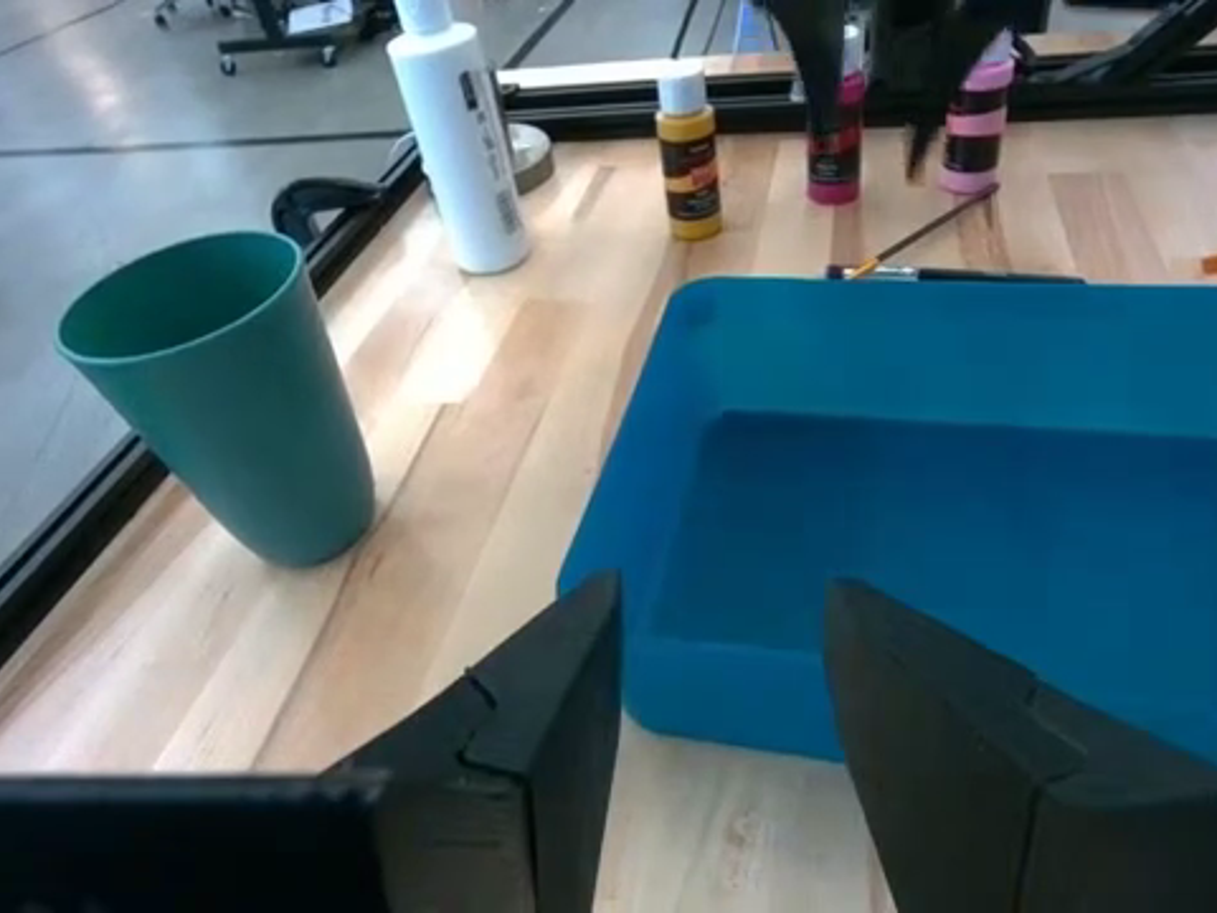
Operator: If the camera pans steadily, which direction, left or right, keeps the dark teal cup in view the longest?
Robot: Left
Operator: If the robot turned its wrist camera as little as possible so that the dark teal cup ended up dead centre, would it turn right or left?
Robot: Left
